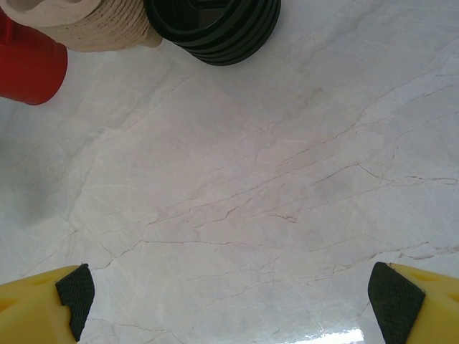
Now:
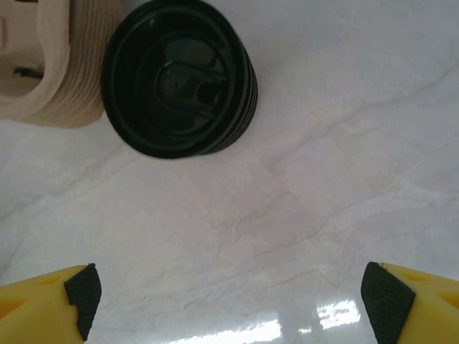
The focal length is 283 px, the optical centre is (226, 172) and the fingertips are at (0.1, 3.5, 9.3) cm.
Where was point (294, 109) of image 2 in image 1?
[320, 10]
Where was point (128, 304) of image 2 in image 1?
[175, 217]
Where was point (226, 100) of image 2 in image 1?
out of view
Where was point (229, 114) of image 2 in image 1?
out of view
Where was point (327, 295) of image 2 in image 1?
[370, 189]
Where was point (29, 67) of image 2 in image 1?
out of view
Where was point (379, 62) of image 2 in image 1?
out of view
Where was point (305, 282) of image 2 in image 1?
[345, 177]
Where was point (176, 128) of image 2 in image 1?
[203, 20]
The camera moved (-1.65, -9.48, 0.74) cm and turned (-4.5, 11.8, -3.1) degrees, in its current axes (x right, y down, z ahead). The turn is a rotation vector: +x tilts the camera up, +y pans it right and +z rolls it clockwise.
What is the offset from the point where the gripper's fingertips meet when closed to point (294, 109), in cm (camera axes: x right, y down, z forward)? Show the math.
Same point in image 1: (320, 10)
Lens distortion: small
Without the rotation = (320, 10) rotated by (4.5, -11.8, 3.1) degrees = (271, -8)
Shift in y = -8 - 109 = -117 px
Pixels from centre = -8 - 172 = -180 px
Depth = (focal length · move down - pixels from centre · move ahead) / shift = (283 · (-9.48) - (-180) · 0.74) / (-117) = (-2682.84 - (-133.2)) / (-117) = -2549.64 / (-117) = 21.8 cm
Right of the camera = (x - centre x) · depth / focal length = (294 - 226) · 21.8 / 283 = 5.2 cm
Down from the camera = (y - centre y) · depth / focal length = (109 - 172) · 21.8 / 283 = -4.9 cm
Offset = (right, down, depth) - fingertips = (5.2, -4.9, 21.8) - (0.1, 3.5, 9.3) = (5.1, -8.4, 12.5) cm
Between the fingers? no
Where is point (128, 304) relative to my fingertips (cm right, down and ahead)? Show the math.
Same point in image 1: (175, 217)
Lens distortion: small
Without the rotation = (175, 217) rotated by (4.5, -11.8, 3.1) degrees = (110, 192)
Shift in y = 192 - 304 = -112 px
Pixels from centre = 192 - 172 = 20 px
Depth = (focal length · move down - pixels from centre · move ahead) / shift = (283 · (-9.48) - 20 · 0.74) / (-112) = (-2682.84 - 14.8) / (-112) = -2697.64 / (-112) = 24.1 cm
Right of the camera = (x - centre x) · depth / focal length = (128 - 226) · 24.1 / 283 = -8.3 cm
Down from the camera = (y - centre y) · depth / focal length = (304 - 172) · 24.1 / 283 = 11.2 cm
Offset = (right, down, depth) - fingertips = (-8.3, 11.2, 24.1) - (0.1, 3.5, 9.3) = (-8.4, 7.7, 14.8) cm
Between the fingers? no
